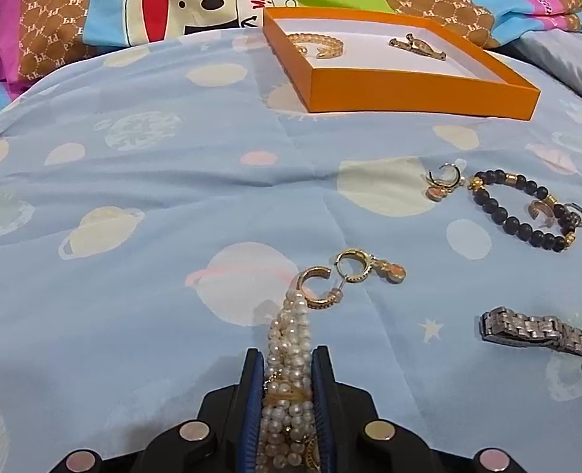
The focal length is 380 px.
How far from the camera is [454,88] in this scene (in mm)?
241

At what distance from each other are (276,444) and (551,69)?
556 millimetres

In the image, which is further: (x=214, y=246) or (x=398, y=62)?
(x=398, y=62)

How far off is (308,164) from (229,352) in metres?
0.11

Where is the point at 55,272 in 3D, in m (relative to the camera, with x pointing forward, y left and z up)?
(0.148, 0.108, -0.015)

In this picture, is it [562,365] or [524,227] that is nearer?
[562,365]

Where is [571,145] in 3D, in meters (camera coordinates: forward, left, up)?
(0.253, -0.242, 0.083)

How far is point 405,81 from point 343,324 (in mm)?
177

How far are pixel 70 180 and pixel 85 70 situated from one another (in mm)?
181

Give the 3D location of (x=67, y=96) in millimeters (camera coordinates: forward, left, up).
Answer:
(262, 187, 122)

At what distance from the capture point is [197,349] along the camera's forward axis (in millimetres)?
128

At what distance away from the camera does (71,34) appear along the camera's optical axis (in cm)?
36.0

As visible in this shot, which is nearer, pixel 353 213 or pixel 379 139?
pixel 353 213

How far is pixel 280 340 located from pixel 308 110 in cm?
16.6

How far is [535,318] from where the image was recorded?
131 mm

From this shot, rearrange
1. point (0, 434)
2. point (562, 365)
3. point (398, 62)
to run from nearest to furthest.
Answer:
point (0, 434), point (562, 365), point (398, 62)

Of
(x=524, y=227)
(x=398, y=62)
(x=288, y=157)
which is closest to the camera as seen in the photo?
(x=524, y=227)

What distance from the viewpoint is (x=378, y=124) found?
23.5 centimetres

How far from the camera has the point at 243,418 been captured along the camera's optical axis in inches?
3.25

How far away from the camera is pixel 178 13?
38.9cm

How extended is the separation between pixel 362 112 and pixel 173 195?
0.14 m

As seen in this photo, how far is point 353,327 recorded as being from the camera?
137 millimetres

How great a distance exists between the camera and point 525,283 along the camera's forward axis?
152 millimetres
